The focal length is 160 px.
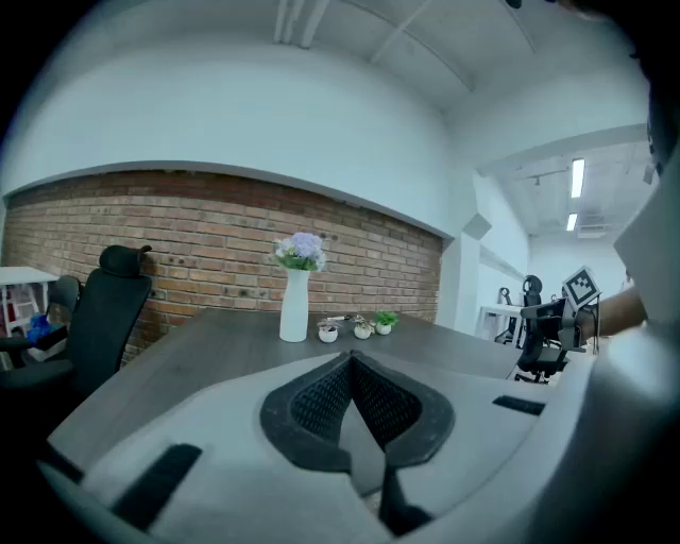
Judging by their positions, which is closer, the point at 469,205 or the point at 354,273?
the point at 354,273

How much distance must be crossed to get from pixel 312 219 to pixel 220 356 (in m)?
0.755

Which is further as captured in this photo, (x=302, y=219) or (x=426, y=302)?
(x=426, y=302)

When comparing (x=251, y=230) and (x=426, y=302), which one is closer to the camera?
(x=251, y=230)

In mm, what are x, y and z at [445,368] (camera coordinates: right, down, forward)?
(287, 272, 368)

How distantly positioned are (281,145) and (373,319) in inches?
40.84

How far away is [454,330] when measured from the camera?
0.706 metres

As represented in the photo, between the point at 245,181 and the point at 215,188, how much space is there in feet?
0.544

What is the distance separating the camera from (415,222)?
1.052 metres

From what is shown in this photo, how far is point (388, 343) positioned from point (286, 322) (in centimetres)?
36.4

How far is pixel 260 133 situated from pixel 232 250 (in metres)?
0.601

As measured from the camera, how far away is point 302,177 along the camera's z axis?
692mm

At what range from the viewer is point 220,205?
656 mm

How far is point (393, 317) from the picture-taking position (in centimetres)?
62.9

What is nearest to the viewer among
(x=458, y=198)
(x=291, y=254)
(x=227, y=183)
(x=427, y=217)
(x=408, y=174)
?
(x=291, y=254)

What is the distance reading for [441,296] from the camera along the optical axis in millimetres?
1301

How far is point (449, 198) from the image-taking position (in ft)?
3.897

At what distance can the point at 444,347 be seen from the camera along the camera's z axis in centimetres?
50.5

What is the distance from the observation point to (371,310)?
1.027 meters

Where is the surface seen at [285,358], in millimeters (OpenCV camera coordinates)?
(-152, 226, 375)

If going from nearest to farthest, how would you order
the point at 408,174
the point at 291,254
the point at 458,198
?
the point at 291,254
the point at 408,174
the point at 458,198

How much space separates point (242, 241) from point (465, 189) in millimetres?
1716

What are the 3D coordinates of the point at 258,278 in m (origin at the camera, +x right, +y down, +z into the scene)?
(-0.427, 0.035, 0.750)
